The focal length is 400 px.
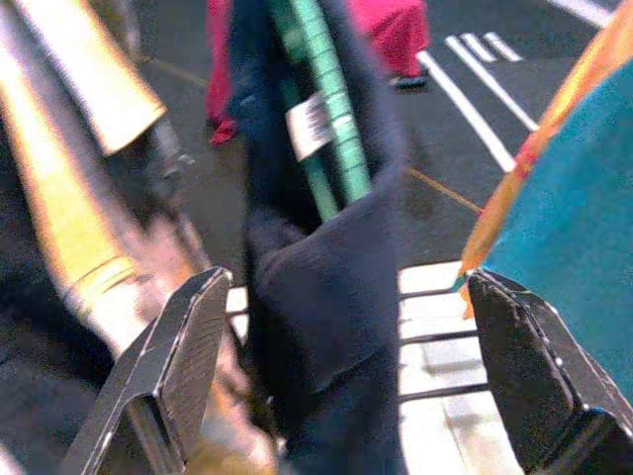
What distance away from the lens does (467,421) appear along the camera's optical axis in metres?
0.835

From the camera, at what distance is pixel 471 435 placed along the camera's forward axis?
0.820 meters

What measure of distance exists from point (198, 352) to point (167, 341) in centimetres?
1.0

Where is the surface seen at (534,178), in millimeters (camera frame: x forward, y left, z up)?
(509, -272, 71)

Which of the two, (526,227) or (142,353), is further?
(526,227)

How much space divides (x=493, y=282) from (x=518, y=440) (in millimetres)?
34

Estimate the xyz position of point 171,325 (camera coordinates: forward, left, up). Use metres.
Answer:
(0.081, 0.030, -0.018)

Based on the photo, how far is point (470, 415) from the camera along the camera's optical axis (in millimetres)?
841

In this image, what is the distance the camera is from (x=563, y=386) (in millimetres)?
69

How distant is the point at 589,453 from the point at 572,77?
506mm

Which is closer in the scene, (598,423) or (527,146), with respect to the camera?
(598,423)

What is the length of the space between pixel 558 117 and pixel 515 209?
0.422 feet

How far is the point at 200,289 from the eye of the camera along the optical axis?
91 mm

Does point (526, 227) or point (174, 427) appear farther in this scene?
point (526, 227)

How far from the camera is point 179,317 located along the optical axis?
0.083m

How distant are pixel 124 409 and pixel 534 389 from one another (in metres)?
0.074

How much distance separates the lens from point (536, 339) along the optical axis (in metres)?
0.077

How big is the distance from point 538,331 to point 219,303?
0.070 m

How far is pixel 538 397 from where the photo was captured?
7.6 cm

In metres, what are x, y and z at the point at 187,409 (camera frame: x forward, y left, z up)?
(0.078, 0.026, -0.034)

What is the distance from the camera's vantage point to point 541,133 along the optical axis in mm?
496
